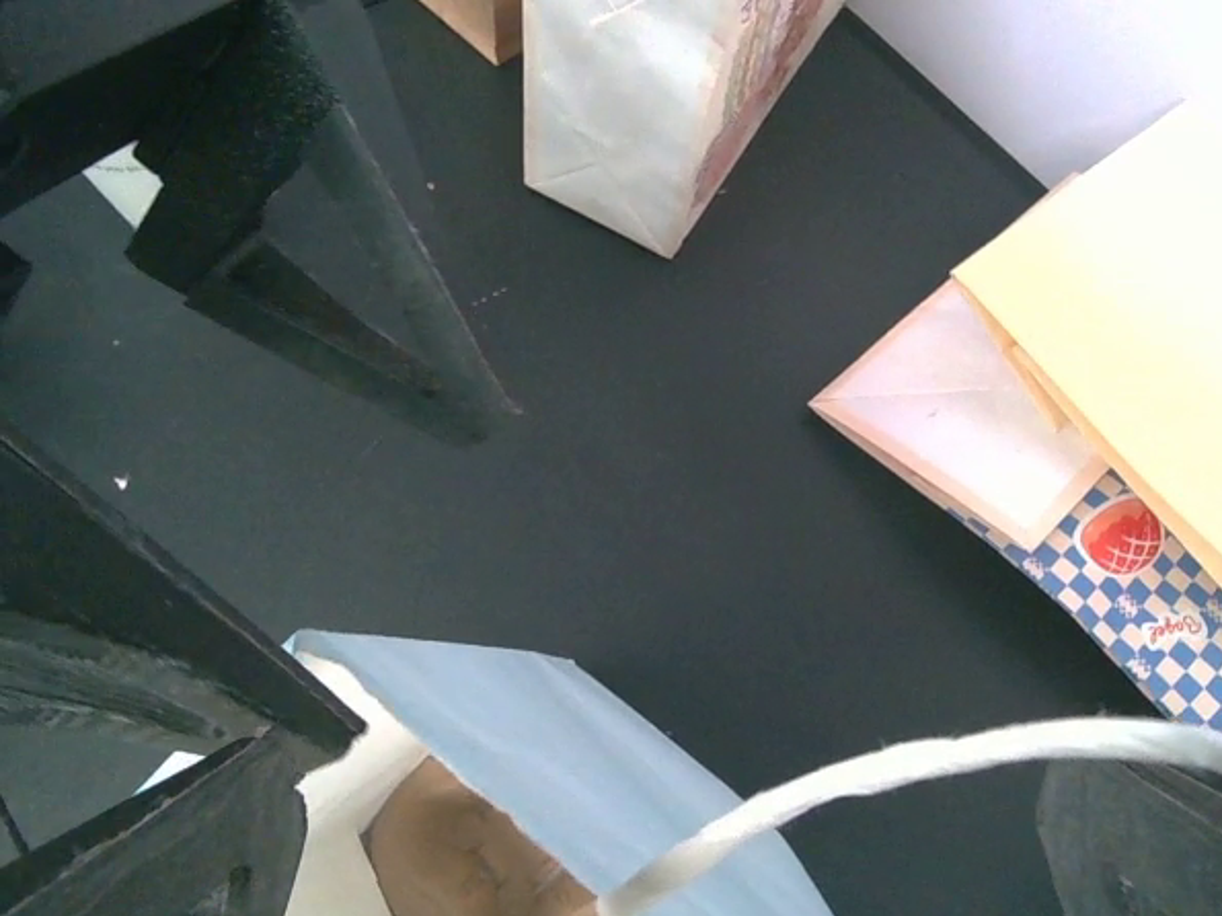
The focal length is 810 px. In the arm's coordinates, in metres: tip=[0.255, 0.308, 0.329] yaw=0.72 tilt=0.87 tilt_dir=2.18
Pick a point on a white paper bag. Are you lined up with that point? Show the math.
White paper bag: at (650, 93)
Going straight down, the gripper lands at: (581, 824)
Gap right in the image ≈ 0.018 m
Gap up in the image ≈ 0.346 m
Image right, in the arm's axes = (cos(yaw), sin(yaw)) = (cos(0.72), sin(0.72)) = (0.752, 0.659)
Image up, in the arm's axes = (-sin(yaw), cos(yaw)) = (-0.659, 0.752)
Move = gap right * image right + gap up * image up = 0.018 * (0.752, 0.659) + 0.346 * (-0.659, 0.752) = (-0.214, 0.272) m
Goal = tip + move = (0.255, 0.308) + (-0.214, 0.272) = (0.041, 0.580) m
Length of the move = sqrt((-0.214)^2 + 0.272^2) = 0.346 m
Lined up (within 0.02 m)? 0.346 >= 0.02, so no
